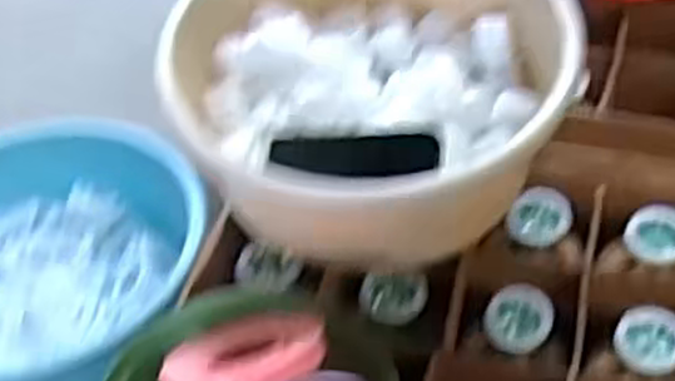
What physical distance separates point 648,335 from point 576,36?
255mm

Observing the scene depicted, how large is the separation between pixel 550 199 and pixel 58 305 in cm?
53.9

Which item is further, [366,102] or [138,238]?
[138,238]

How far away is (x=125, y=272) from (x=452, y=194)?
1.469 ft

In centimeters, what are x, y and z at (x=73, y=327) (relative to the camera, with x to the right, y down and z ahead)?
(-28.1, 14.7, 101.6)

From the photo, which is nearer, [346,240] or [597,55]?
[346,240]

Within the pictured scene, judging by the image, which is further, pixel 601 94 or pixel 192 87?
pixel 601 94

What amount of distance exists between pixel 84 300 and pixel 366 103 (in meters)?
0.402

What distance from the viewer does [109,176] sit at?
3.718 ft

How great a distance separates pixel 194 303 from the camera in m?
0.830

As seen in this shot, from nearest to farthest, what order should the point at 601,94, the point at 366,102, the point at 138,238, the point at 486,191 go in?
the point at 486,191 < the point at 366,102 < the point at 601,94 < the point at 138,238

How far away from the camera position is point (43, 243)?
1.091m

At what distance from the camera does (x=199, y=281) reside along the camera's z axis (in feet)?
2.830

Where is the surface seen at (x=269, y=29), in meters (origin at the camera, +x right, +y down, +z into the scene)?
(-0.063, -0.150, 0.895)

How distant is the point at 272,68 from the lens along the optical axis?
87.7 cm

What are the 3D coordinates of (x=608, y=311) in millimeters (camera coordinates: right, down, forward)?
(235, 105, 812)

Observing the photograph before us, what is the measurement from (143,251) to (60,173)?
0.144 metres

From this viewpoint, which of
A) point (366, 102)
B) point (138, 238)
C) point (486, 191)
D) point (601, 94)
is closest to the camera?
point (486, 191)

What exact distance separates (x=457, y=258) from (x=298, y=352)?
19.6cm

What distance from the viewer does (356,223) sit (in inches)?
31.96

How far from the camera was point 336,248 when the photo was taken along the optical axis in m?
0.829

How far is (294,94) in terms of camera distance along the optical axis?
871mm

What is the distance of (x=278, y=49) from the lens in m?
0.884
